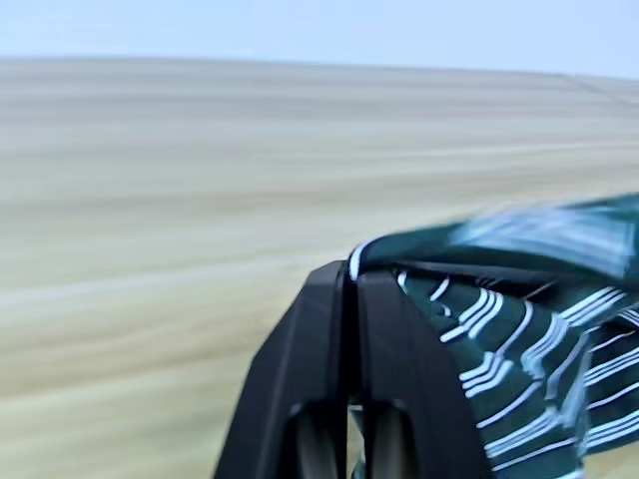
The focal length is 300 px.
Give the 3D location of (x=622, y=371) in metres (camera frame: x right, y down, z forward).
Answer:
(0.185, 0.072, 0.186)

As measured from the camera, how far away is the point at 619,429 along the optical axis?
176 millimetres

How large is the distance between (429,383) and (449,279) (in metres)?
0.060

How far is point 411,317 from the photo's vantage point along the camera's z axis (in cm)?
6.9

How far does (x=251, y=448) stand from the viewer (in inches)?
1.92

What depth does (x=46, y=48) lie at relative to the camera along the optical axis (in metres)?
0.487

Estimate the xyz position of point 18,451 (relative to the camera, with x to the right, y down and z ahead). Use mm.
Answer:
(-165, 105, 156)

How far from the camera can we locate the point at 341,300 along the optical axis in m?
0.073

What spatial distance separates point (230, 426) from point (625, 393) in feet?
0.816

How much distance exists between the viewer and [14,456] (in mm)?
158

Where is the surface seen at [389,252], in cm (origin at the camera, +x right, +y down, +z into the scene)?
(2.0, -0.1, 9.7)

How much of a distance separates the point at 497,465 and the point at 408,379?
0.145m

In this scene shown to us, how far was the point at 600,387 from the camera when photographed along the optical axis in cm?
18.2

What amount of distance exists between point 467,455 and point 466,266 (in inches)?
2.75

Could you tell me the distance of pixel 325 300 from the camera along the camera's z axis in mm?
72

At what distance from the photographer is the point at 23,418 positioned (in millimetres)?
167

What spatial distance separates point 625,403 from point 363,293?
8.78 inches
